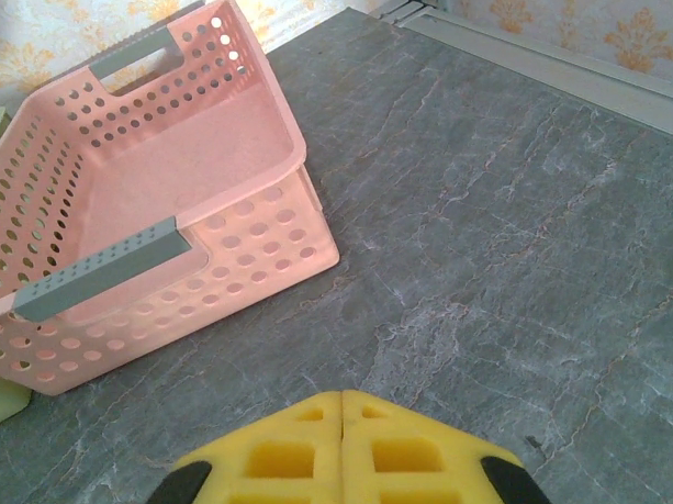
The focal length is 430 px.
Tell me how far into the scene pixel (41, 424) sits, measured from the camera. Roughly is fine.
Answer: I'd say 25 cm.
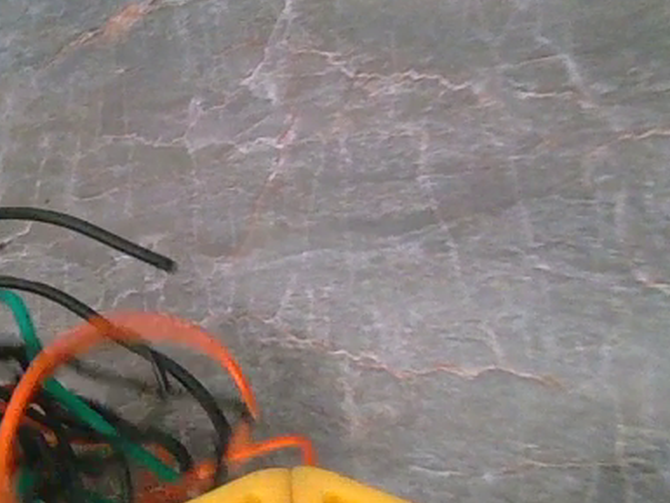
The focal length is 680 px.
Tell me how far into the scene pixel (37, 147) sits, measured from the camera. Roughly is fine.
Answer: I'd say 22 cm.
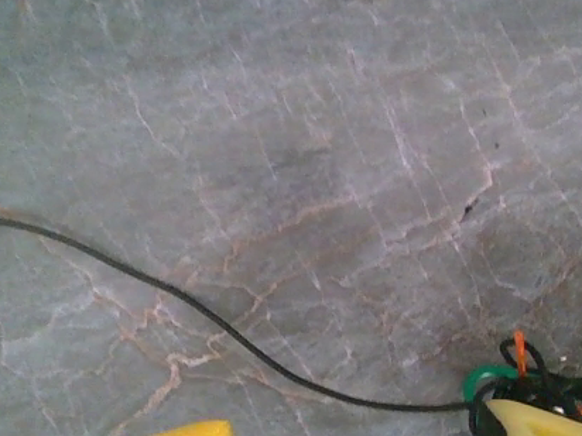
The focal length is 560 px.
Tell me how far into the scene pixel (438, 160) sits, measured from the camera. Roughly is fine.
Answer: I'd say 16 cm.
